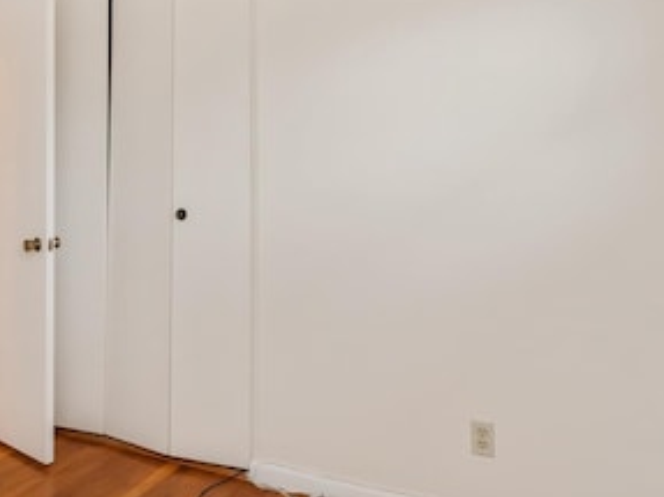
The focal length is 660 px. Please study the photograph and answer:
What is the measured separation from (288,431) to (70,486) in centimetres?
87

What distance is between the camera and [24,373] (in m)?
2.66

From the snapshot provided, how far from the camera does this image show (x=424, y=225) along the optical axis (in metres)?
2.37

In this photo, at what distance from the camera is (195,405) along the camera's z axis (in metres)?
2.73

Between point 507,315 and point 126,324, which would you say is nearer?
point 507,315

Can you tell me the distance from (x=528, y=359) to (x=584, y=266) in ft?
1.13

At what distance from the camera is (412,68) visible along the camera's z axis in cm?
232

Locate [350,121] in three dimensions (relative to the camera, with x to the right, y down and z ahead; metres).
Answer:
(0.05, -0.46, 2.40)

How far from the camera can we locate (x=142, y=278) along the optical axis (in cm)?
277

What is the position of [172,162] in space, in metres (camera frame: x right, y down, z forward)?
(-0.67, -0.36, 2.66)

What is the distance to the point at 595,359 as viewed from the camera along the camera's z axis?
2.27m

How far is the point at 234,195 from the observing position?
2579 millimetres

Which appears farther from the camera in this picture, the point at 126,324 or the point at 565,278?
the point at 126,324

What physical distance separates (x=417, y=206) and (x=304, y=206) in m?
0.41

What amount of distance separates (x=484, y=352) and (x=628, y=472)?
1.65 ft

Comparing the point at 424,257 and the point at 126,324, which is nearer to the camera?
the point at 424,257

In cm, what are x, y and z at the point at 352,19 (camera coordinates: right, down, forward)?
(7, -82, 235)

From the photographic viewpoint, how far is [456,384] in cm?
241

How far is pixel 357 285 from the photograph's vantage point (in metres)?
2.46

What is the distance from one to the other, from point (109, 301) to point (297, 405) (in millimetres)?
950

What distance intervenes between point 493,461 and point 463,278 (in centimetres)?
60
